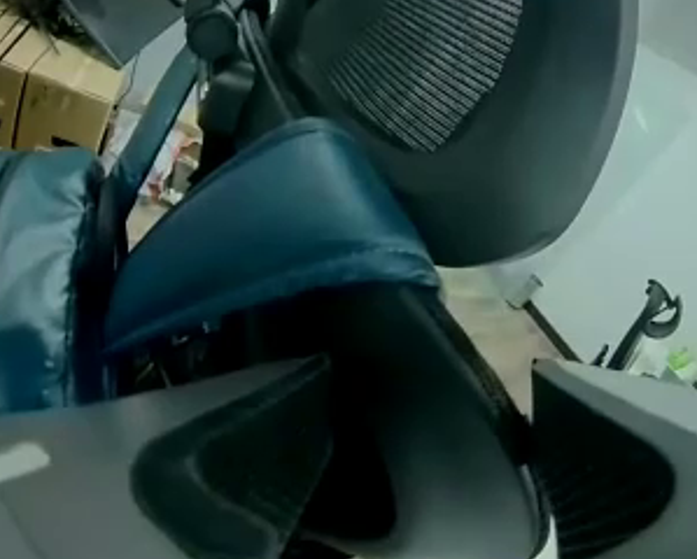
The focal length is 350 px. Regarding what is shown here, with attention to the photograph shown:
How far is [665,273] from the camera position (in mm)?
1913

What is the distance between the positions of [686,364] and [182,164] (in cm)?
243.7

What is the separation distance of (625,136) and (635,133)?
0.251 ft

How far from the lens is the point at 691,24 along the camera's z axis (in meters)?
1.431

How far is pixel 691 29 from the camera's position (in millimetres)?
1439

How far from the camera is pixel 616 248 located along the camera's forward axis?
2.186 metres

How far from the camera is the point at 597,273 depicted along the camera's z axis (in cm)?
231.7

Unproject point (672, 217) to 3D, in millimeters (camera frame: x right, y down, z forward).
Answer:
(2275, -317, 1831)

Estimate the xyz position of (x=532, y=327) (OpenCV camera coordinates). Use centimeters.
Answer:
(150.8, 45.9, 274.3)

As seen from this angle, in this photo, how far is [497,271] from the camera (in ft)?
9.448

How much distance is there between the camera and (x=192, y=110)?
4.471ft

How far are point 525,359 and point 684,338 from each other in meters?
1.164

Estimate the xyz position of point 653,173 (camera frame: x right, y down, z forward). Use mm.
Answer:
(2225, -676, 1895)

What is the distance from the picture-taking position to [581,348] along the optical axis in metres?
2.461

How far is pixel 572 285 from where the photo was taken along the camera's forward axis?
2.482 metres
